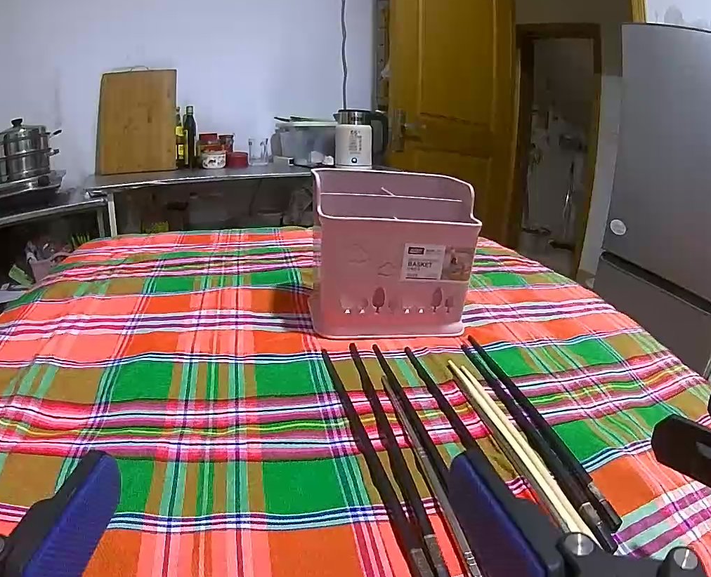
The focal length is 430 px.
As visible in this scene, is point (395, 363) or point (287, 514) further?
point (395, 363)

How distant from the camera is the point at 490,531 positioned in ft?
0.260

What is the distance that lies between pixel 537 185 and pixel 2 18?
4.014m

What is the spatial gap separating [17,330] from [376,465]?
36.2 centimetres

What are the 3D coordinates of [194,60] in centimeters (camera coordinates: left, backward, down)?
(63.0, -154.6, -98.5)

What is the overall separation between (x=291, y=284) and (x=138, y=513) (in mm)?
321

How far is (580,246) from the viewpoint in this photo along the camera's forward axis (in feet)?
10.094

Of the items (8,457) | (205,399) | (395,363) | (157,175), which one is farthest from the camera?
(157,175)

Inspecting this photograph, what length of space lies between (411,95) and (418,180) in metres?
1.502

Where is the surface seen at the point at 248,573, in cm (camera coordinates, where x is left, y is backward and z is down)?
(4.4, -15.9, 12.8)

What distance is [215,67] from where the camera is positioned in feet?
5.249

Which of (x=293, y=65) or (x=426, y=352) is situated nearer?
(x=426, y=352)

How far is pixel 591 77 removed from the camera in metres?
2.841

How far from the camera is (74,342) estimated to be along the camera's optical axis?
321 millimetres

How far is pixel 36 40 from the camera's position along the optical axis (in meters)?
1.154

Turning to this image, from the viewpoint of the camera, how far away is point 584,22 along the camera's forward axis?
8.007 ft

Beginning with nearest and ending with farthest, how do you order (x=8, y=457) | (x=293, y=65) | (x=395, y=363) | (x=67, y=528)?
1. (x=67, y=528)
2. (x=8, y=457)
3. (x=395, y=363)
4. (x=293, y=65)

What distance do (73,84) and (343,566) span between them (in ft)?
6.065

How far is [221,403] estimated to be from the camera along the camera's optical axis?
278 millimetres

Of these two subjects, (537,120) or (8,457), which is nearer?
(8,457)

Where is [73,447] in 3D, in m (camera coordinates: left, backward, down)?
(0.171, -0.211, 0.096)

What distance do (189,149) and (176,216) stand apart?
0.939 ft

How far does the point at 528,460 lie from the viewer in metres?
0.246
